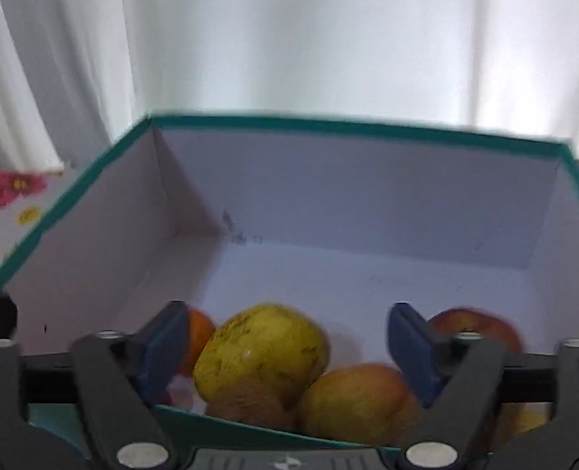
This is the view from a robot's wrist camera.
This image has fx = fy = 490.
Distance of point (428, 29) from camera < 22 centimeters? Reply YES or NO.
NO.
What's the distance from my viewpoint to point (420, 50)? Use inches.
15.4 inches.
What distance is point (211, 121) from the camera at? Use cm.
32.1 centimeters.
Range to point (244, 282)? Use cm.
34.7 centimeters.
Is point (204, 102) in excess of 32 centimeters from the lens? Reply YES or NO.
YES.
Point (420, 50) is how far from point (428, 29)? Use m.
0.020 meters.
